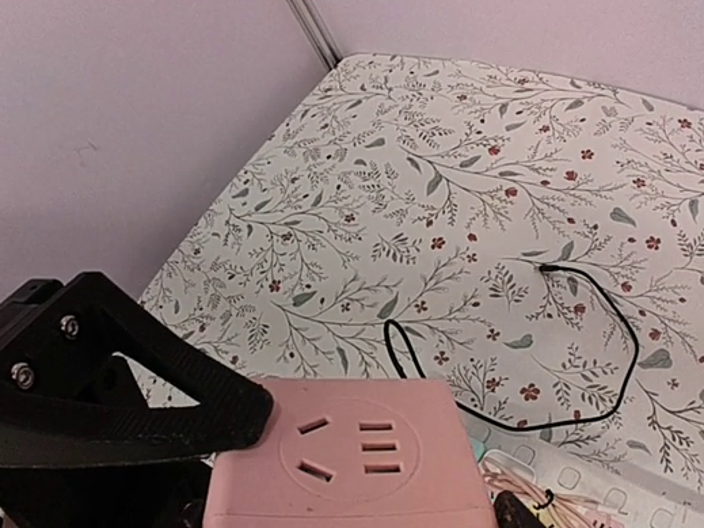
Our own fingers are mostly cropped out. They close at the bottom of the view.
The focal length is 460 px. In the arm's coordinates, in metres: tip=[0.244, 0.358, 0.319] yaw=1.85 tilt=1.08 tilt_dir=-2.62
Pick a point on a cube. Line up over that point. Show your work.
Cube: at (357, 489)
Where the gripper would land: (350, 521)
Offset right in the image ≈ 0.007 m
Offset up in the image ≈ 0.005 m
Image right, in the arm's axes = (cos(yaw), sin(yaw)) = (cos(1.85), sin(1.85)) = (-0.276, 0.961)
Image up, in the arm's axes = (-sin(yaw), cos(yaw)) = (-0.961, -0.276)
Move = offset right × image right + offset up × image up = 0.007 × (-0.276, 0.961) + 0.005 × (-0.961, -0.276) = (-0.007, 0.005) m
New position = tip + move = (0.244, 0.358) + (-0.007, 0.005) = (0.237, 0.363) m
Distance to move = √((-0.007)² + 0.005²) = 0.009 m
Lined up before moving (within 0.02 m)? 0.009 < 0.02, so yes
